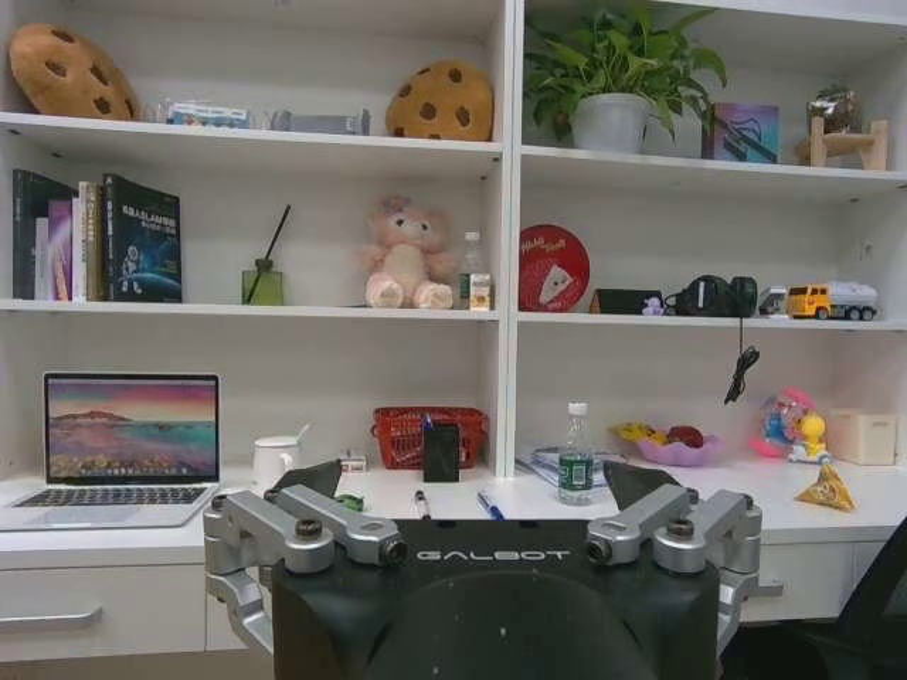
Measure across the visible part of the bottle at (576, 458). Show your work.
Real span ≈ 17.6 cm
Edges: (576, 403), (576, 505)
Apparent span = 505 - 403 = 102 px
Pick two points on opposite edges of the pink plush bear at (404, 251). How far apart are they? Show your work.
Real span ≈ 19.5 cm
Edges: (363, 250), (449, 253)
Apparent span = √((449 - 363)² + (253 - 250)²) = 86 px
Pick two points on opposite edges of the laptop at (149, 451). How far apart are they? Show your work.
Real span ≈ 29.8 cm
Edges: (44, 451), (218, 451)
Apparent span = 218 - 44 = 174 px
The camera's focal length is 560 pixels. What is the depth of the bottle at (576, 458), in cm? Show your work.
Distance from the camera = focal length × real span / apparent span = 560 × 17.6 / 102 = 96.6 cm
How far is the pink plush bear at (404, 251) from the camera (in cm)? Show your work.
Distance from the camera = focal length × real span / apparent span = 560 × 19.5 / 86 = 127.0 cm
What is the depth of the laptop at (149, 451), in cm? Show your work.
Distance from the camera = focal length × real span / apparent span = 560 × 29.8 / 174 = 95.9 cm
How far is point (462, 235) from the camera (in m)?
1.353
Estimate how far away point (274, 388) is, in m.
1.308
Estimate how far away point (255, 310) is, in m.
1.065
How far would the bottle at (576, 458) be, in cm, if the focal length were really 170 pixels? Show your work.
Distance from the camera = focal length × real span / apparent span = 170 × 17.6 / 102 = 29.3 cm
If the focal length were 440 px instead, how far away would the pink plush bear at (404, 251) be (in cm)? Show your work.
Distance from the camera = focal length × real span / apparent span = 440 × 19.5 / 86 = 99.8 cm
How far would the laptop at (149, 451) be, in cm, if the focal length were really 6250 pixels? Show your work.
Distance from the camera = focal length × real span / apparent span = 6250 × 29.8 / 174 = 1070.4 cm
